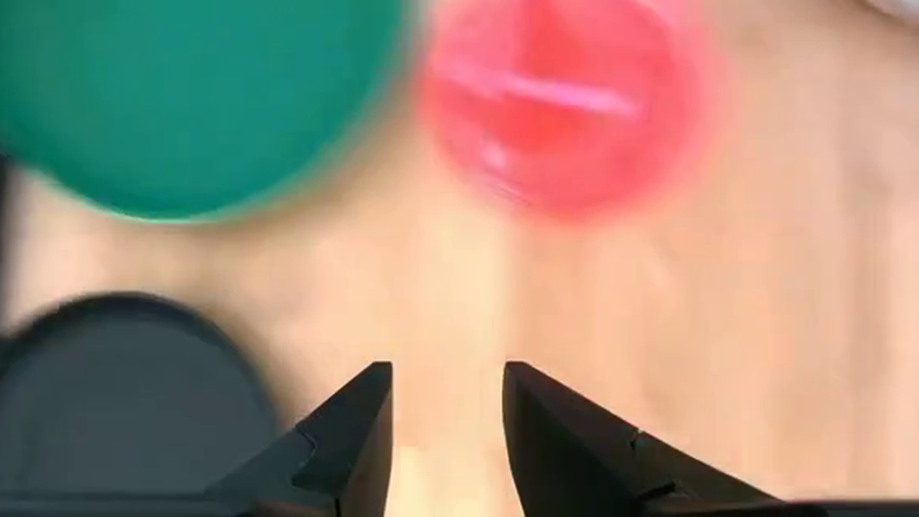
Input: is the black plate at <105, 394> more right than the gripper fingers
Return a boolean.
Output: False
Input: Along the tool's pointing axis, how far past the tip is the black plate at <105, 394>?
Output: 17.5 cm
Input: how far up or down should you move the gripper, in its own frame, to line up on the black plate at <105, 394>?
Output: Down: 10.2 cm
